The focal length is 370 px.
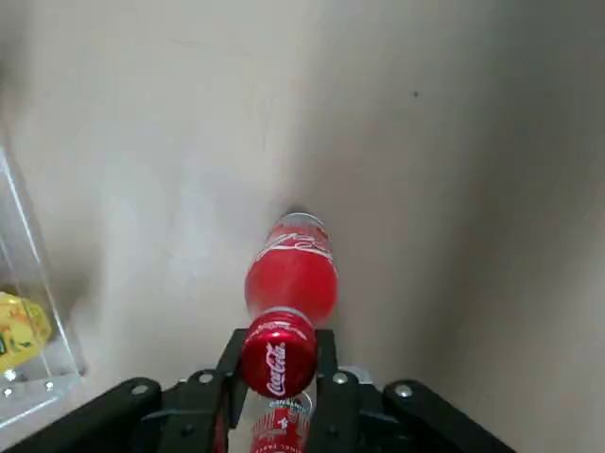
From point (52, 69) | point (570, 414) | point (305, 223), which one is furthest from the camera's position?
point (570, 414)

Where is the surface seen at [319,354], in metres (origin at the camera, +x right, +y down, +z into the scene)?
(0.005, 0.043, 0.127)

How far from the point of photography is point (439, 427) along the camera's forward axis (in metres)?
0.087

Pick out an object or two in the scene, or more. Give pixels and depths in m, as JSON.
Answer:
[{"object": "cola", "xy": [292, 273], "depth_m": 0.178}]

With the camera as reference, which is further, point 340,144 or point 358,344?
point 358,344

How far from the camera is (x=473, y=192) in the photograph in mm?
309

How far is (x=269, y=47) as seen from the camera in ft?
0.954

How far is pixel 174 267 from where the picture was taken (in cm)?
32.7

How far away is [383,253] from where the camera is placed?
321 millimetres

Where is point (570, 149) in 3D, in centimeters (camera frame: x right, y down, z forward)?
(22.1, -6.8, 30.1)

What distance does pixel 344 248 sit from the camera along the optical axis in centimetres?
32.1

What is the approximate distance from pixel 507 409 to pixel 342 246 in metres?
0.226

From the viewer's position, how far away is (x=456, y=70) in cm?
29.1

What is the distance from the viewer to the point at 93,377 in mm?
350

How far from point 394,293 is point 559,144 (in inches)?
7.26

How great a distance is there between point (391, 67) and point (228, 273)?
221 mm

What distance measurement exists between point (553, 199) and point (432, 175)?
4.19 inches

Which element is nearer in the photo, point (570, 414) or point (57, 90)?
point (57, 90)
